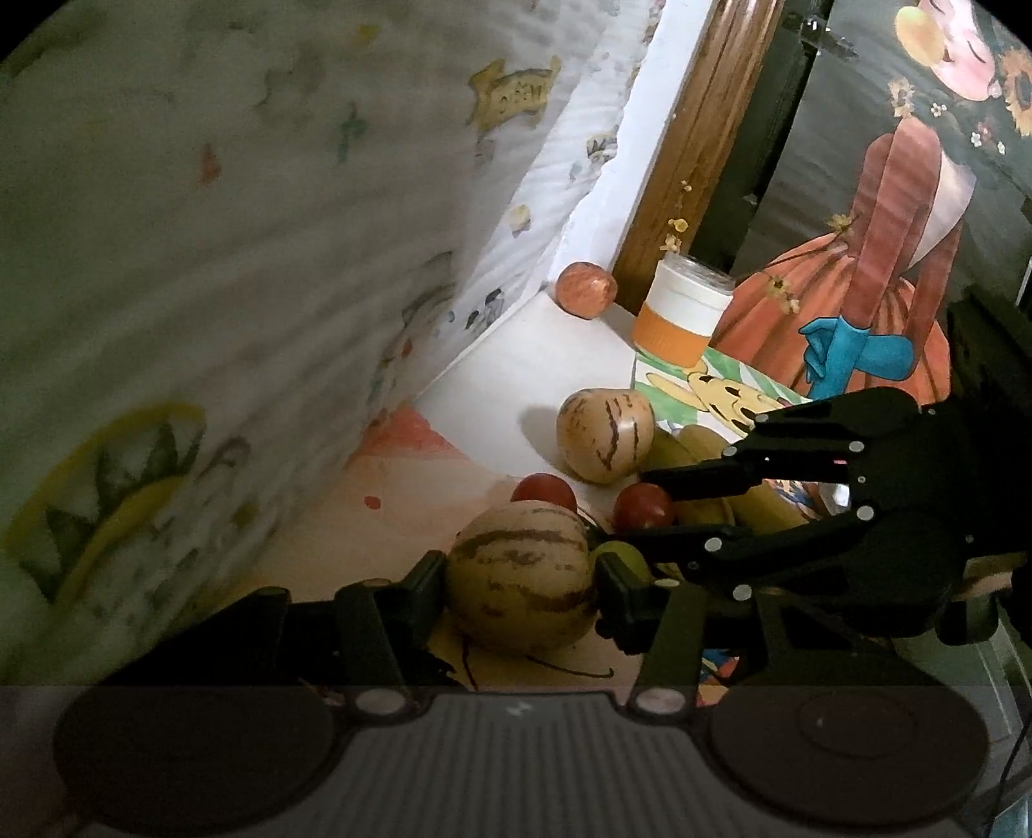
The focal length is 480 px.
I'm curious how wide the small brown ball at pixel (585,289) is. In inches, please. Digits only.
2.4
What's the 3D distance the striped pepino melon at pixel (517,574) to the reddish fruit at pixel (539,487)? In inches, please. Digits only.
3.0
